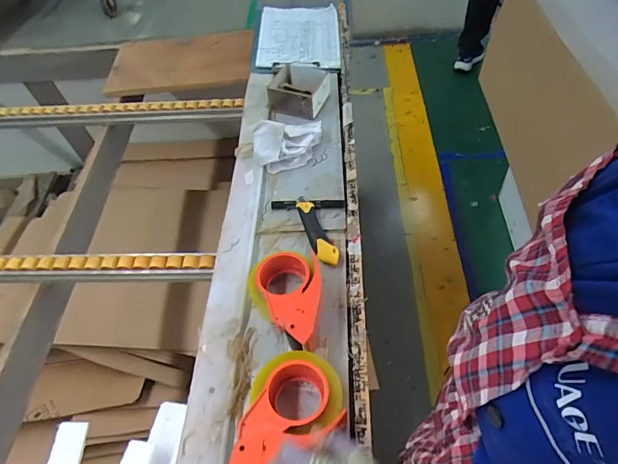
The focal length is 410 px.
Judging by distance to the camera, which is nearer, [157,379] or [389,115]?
[157,379]

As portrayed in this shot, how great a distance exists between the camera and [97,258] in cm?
77.3

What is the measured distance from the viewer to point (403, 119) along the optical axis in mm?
2145

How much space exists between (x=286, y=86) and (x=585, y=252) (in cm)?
79.9

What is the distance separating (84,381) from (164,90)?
822 millimetres

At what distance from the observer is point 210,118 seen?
1091mm

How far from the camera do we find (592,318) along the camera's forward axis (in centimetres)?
20.2

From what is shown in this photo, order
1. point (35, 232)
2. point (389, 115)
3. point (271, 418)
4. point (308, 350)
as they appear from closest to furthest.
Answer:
point (271, 418) → point (308, 350) → point (35, 232) → point (389, 115)

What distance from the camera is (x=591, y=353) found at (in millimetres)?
185

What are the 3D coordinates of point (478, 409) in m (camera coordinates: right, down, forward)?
(0.110, 0.115, 0.265)

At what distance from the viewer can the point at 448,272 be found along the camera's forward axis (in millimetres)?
1567

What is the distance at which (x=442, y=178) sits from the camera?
1888 mm

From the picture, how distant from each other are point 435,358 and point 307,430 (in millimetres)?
1005

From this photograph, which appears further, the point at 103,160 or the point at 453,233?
the point at 453,233

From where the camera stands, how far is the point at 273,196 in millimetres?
788

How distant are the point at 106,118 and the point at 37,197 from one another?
1190 millimetres

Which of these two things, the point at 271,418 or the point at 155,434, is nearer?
the point at 271,418

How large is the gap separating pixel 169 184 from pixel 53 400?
839 mm

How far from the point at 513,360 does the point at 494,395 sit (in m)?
0.028

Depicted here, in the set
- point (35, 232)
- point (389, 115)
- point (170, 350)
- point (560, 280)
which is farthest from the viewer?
point (389, 115)

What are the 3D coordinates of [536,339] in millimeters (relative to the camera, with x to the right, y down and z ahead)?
(126, 59, 227)

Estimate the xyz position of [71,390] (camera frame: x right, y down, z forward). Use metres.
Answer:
(-0.619, 0.412, 1.090)

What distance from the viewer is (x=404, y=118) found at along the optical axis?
2.150 metres
